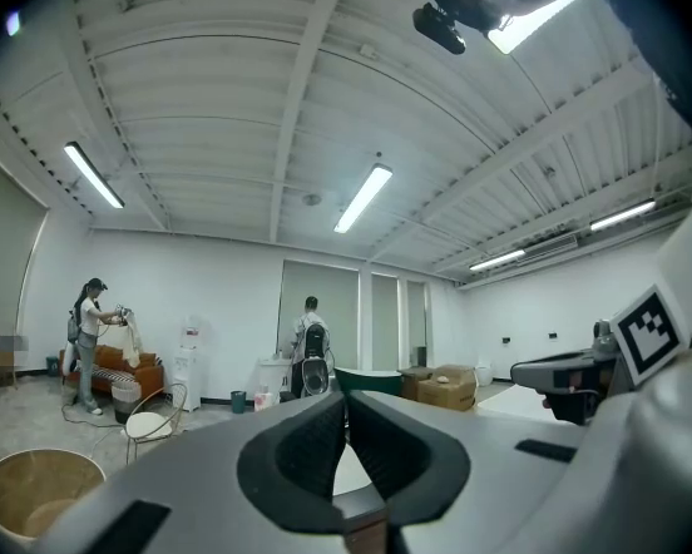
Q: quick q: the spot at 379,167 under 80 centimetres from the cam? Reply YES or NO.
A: NO.
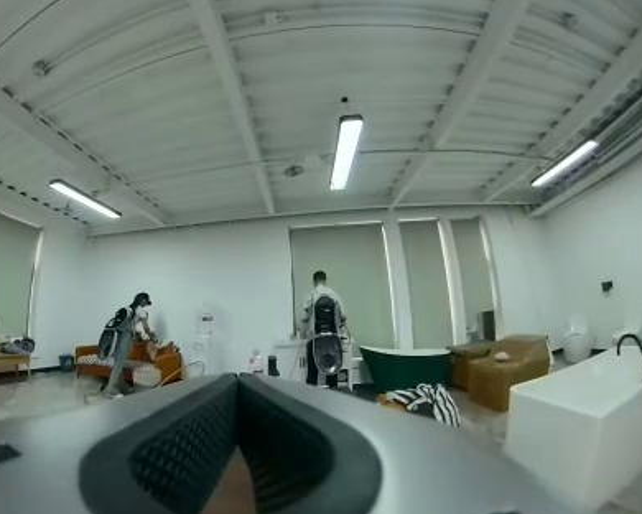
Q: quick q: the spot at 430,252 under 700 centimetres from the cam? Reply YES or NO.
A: YES.
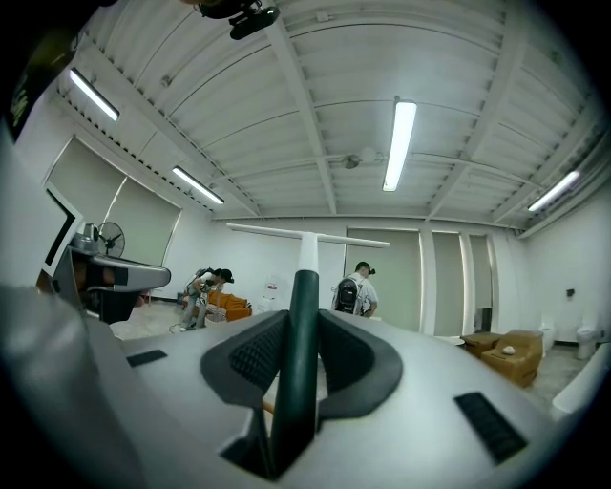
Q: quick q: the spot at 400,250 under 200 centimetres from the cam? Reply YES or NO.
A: NO.
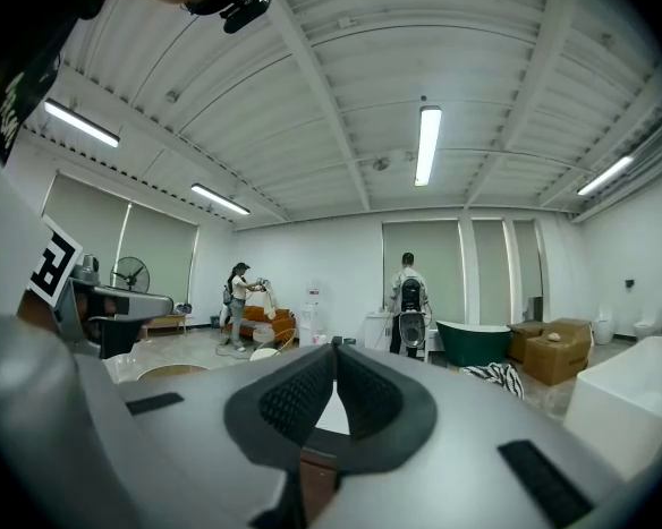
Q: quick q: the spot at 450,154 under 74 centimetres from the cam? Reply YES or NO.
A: NO.
